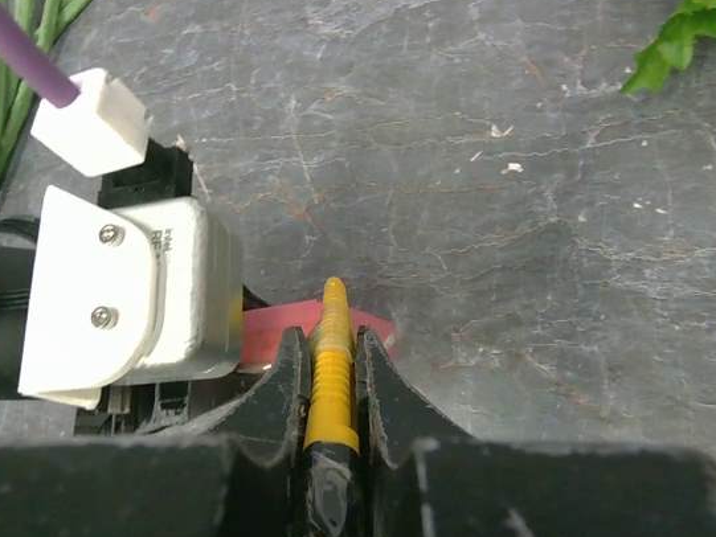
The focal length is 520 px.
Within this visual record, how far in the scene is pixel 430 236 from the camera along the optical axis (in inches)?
11.72

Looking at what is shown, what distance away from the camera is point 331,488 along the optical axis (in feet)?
0.26

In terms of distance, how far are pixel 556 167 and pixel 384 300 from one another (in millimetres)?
118

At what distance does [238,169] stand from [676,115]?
0.868 feet

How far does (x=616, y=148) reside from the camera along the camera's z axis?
0.881ft

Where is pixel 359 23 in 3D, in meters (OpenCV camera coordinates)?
(0.001, -0.167, 0.353)

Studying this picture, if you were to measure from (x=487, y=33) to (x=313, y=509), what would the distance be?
30.7 centimetres

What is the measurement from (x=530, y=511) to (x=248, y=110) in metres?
0.38

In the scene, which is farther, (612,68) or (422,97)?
(422,97)

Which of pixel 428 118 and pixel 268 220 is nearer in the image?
pixel 428 118

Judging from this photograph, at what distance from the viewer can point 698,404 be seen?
23.0 centimetres

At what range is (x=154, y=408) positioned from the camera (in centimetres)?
16.9

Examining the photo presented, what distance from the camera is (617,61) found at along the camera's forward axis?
279 mm

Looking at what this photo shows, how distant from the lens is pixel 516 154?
289mm

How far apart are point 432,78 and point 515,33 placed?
0.174ft

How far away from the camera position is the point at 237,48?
0.39 meters

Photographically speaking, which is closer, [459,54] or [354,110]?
[459,54]

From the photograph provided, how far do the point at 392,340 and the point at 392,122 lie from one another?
136mm

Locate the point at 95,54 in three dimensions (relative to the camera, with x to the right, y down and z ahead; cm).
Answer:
(-24.0, -19.5, 46.6)

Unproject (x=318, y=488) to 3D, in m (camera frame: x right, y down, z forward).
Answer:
(-0.006, 0.034, 0.079)

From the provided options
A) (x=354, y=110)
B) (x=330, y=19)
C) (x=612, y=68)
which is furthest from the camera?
(x=330, y=19)

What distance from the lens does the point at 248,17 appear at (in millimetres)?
397

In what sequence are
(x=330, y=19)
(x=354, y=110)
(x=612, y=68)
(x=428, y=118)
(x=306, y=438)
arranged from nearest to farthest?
(x=306, y=438) < (x=612, y=68) < (x=428, y=118) < (x=354, y=110) < (x=330, y=19)
